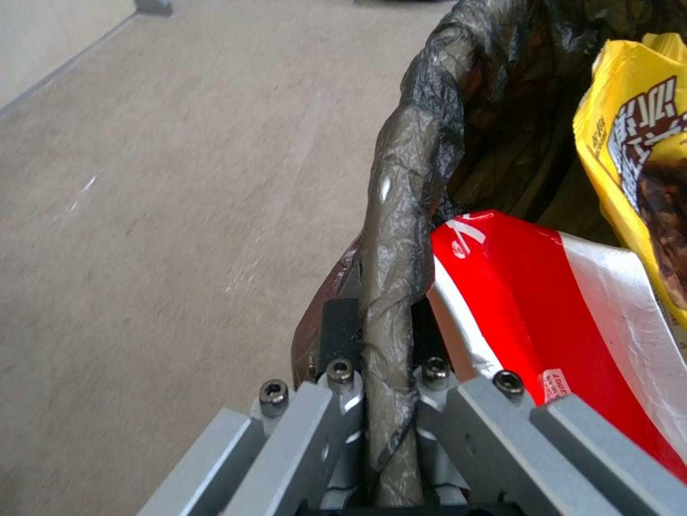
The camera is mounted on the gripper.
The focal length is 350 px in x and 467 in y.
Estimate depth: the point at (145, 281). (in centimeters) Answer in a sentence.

The depth is 52.6 centimeters.

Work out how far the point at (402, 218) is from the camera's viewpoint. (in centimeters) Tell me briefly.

About 11.8 centimeters.

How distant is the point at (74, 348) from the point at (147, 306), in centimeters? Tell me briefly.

Just about 9.5 centimeters.

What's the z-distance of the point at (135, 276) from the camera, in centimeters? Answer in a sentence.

The point at (135, 276) sits about 53.1 centimeters away.

